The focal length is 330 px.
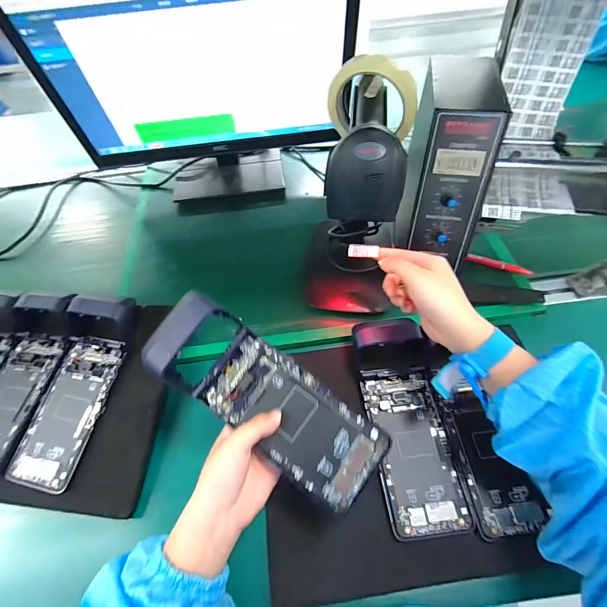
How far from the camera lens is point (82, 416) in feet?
1.234

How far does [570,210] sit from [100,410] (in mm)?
573

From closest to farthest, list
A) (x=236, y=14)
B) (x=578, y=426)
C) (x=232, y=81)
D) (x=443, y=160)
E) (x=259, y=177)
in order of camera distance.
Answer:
(x=578, y=426), (x=443, y=160), (x=236, y=14), (x=232, y=81), (x=259, y=177)

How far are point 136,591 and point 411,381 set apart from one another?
0.322 metres

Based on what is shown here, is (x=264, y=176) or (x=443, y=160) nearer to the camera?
(x=443, y=160)

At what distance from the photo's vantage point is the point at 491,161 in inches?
13.60

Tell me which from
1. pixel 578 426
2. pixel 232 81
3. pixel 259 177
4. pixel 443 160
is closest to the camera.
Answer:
pixel 578 426

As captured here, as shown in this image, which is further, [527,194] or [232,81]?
[232,81]

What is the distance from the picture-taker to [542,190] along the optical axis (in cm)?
38.1

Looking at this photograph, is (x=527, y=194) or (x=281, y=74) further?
(x=281, y=74)

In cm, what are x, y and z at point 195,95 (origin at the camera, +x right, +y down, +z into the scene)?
(-17.6, -33.8, 53.5)

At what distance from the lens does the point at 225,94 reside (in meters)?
0.548

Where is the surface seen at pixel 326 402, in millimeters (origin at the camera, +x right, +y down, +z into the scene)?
(20, 87, 292)

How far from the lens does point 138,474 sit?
355mm

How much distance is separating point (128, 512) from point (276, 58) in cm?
66.3

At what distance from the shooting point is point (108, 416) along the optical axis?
1.250 ft

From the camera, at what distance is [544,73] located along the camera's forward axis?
1.235 ft

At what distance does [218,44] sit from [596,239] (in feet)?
2.407

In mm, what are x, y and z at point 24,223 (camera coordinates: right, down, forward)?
(-599, -172, 696)

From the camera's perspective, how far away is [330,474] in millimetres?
276

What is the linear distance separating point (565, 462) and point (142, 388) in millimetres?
408

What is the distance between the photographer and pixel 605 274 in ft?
1.547

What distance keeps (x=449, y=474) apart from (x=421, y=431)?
0.047 m
